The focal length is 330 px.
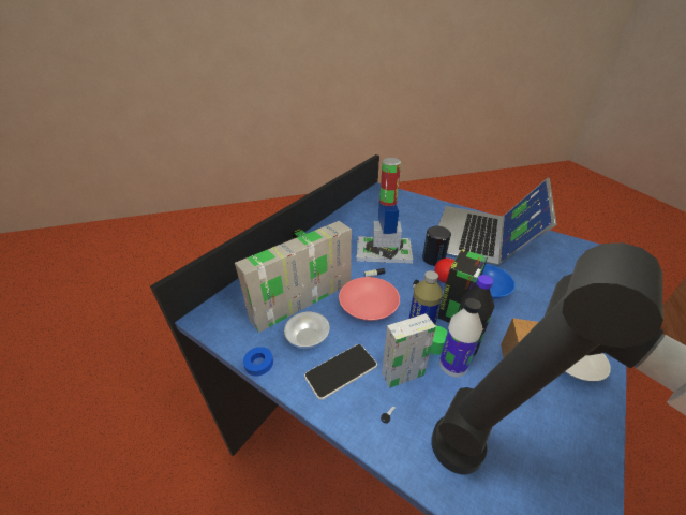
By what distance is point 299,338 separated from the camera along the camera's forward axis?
82.9 cm

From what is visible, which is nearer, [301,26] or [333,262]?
[333,262]

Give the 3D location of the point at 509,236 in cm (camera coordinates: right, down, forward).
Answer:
(55.8, -7.0, 110.9)

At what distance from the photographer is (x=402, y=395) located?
0.71 metres

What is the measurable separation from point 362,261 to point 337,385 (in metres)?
0.46

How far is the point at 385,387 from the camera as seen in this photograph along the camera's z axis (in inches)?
28.54

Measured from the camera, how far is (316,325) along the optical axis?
0.85 m

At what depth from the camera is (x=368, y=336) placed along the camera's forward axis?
83.8 cm

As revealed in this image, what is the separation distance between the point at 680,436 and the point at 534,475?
4.643 feet

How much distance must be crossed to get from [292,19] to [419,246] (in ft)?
7.20

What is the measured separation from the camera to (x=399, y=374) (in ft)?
2.31

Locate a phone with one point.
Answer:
(340, 371)

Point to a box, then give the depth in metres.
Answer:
(407,350), 0.661 metres

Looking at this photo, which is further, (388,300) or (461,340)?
(388,300)

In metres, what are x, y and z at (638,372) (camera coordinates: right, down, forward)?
(1.471, 0.574, 1.650)

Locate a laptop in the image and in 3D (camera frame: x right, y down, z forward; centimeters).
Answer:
(501,230), at (57.7, -10.0, 120.9)

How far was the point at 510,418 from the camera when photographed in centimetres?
66.9

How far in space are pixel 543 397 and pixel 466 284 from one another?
281 millimetres

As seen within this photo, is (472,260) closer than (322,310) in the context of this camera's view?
Yes

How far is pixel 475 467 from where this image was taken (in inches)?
22.56
